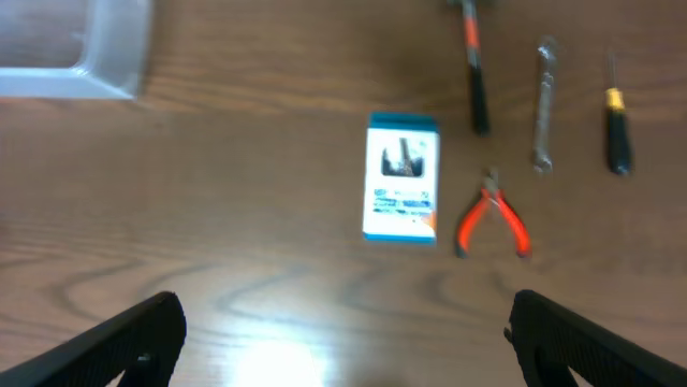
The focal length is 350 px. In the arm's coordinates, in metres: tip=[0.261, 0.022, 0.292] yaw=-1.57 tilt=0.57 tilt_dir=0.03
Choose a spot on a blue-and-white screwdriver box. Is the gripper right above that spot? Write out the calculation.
Blue-and-white screwdriver box: pixel (402, 165)
Spot straight below the gripper: (346, 261)
Offset right in the picture ≈ 0.060 m
Offset up in the picture ≈ 0.107 m
Picture right, in the arm's axes = (cos(yaw), sin(yaw)) = (cos(-1.57), sin(-1.57)) = (0.001, -1.000)
Picture up, in the arm's axes = (-sin(yaw), cos(yaw)) = (1.000, 0.001)
Move = offset right × picture right + offset up × picture up = 0.060 × (0.001, -1.000) + 0.107 × (1.000, 0.001) = (0.107, -0.060) m
Target = tip + move = (0.261, 0.022) + (0.107, -0.060) = (0.368, -0.038) m
Length of the move = √(0.107² + (-0.060)²) = 0.123 m
Lined up (within 0.02 m)? 0.123 ≥ 0.02, so no
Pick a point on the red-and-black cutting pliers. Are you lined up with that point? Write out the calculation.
Red-and-black cutting pliers: pixel (492, 195)
Spot straight below the gripper: (346, 261)
Offset right in the picture ≈ 0.163 m
Offset up in the picture ≈ 0.076 m
Picture right, in the arm's axes = (cos(yaw), sin(yaw)) = (cos(-1.57), sin(-1.57)) = (0.001, -1.000)
Picture up, in the arm's axes = (-sin(yaw), cos(yaw)) = (1.000, 0.001)
Move = offset right × picture right + offset up × picture up = 0.163 × (0.001, -1.000) + 0.076 × (1.000, 0.001) = (0.076, -0.163) m
Target = tip + move = (0.261, 0.022) + (0.076, -0.163) = (0.337, -0.141) m
Length of the move = √(0.076² + (-0.163)²) = 0.180 m
Lined up (within 0.02 m)? 0.180 ≥ 0.02, so no
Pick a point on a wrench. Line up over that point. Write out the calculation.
Wrench: pixel (542, 161)
Spot straight below the gripper: (346, 261)
Offset right in the picture ≈ 0.225 m
Offset up in the picture ≈ 0.115 m
Picture right, in the arm's axes = (cos(yaw), sin(yaw)) = (cos(-1.57), sin(-1.57)) = (0.001, -1.000)
Picture up, in the arm's axes = (-sin(yaw), cos(yaw)) = (1.000, 0.001)
Move = offset right × picture right + offset up × picture up = 0.225 × (0.001, -1.000) + 0.115 × (1.000, 0.001) = (0.115, -0.225) m
Target = tip + move = (0.261, 0.022) + (0.115, -0.225) = (0.376, -0.203) m
Length of the move = √(0.115² + (-0.225)²) = 0.253 m
Lined up already (within 0.02 m)? 0.253 ≥ 0.02, so no
